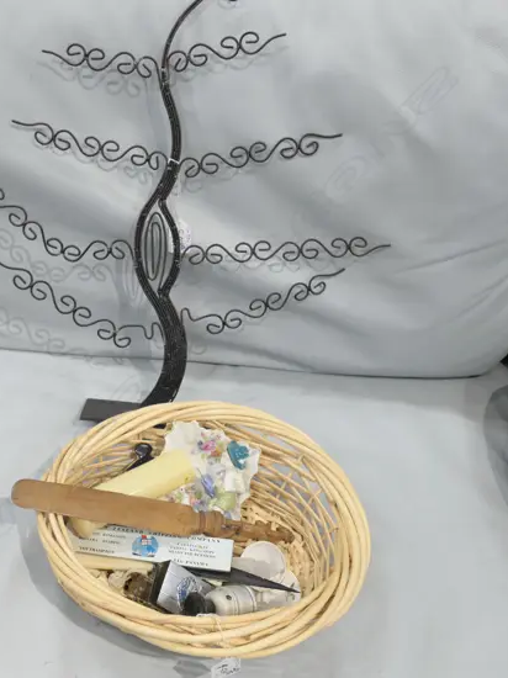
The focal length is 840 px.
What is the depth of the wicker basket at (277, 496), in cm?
83.3
